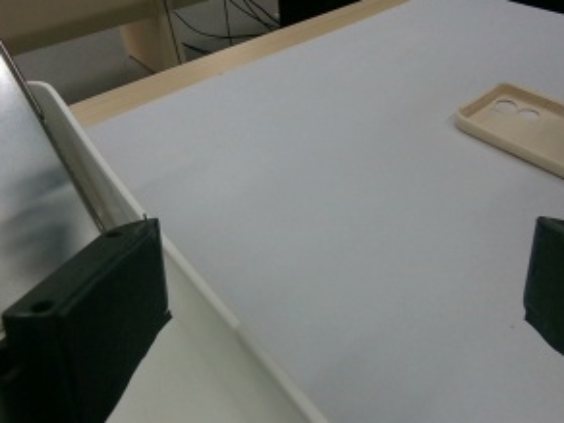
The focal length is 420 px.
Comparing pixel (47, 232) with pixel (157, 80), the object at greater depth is pixel (157, 80).
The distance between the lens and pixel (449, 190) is 28.7cm.
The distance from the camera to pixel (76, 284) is 6.8cm.
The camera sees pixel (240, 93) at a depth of 41.1cm.
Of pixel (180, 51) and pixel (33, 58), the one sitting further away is pixel (33, 58).
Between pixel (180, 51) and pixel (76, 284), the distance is 184.5cm.
